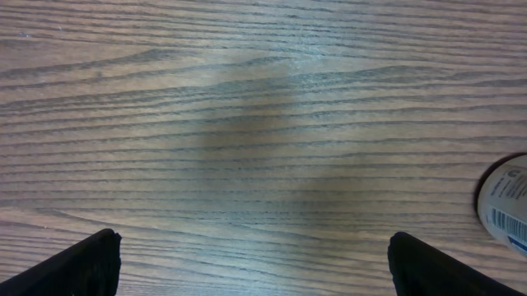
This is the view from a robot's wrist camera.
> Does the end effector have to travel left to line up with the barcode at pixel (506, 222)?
No
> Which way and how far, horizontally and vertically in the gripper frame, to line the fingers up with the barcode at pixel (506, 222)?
148 millimetres to the right; 37 millimetres down
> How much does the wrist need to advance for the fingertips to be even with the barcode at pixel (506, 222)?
About 56 millimetres
